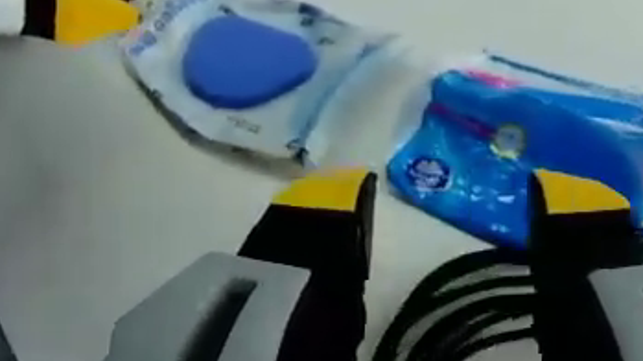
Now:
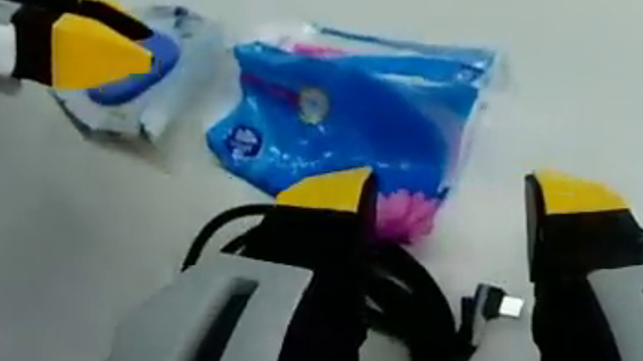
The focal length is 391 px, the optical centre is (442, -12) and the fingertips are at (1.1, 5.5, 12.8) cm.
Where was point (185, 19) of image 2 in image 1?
[318, 20]
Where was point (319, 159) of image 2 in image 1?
[515, 194]
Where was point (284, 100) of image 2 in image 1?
[476, 133]
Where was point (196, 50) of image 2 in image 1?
[342, 61]
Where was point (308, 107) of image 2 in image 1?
[503, 141]
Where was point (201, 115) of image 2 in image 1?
[368, 140]
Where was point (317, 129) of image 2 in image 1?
[514, 165]
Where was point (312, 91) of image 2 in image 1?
[509, 126]
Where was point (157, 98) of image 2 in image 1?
[315, 118]
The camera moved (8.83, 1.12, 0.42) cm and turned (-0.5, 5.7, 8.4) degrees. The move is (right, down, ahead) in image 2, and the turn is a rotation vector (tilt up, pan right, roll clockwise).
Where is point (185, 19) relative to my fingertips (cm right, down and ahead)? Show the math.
Same point in image 1: (318, 20)
Lens distortion: too large to triangulate
Estimated depth ≈ 25.4 cm
Right of the camera ≈ -19.9 cm
Down from the camera ≈ 2.4 cm
From the fingertips = (right, down, depth) − fingertips = (-19.9, 2.4, 25.4) − (1.1, 5.5, 12.8) = (-21.0, -3.1, 12.6) cm
Between the fingers? no
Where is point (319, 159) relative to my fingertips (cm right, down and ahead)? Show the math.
Same point in image 1: (515, 194)
Lens distortion: too large to triangulate
Estimated depth ≈ 16.0 cm
Right of the camera ≈ -5.6 cm
Down from the camera ≈ 7.8 cm
From the fingertips = (right, down, depth) − fingertips = (-5.6, 7.8, 16.0) − (1.1, 5.5, 12.8) = (-6.7, 2.3, 3.2) cm
Between the fingers? no
